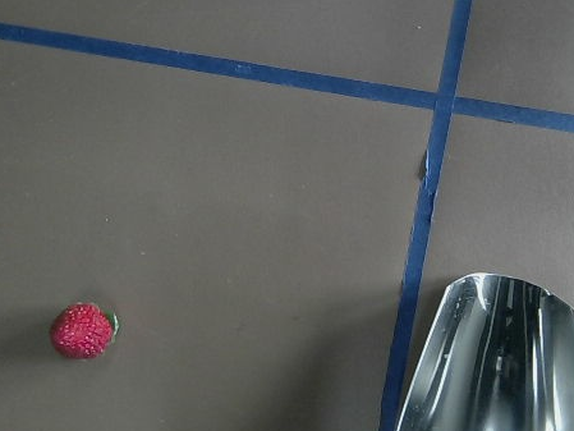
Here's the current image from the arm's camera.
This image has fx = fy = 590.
I'm about to grab the strawberry. How wide is it? [centimetres] Round it. Answer: 3 cm.
Give the depth of the strawberry relative to the camera. [centimetres] Round it. Answer: 32 cm.
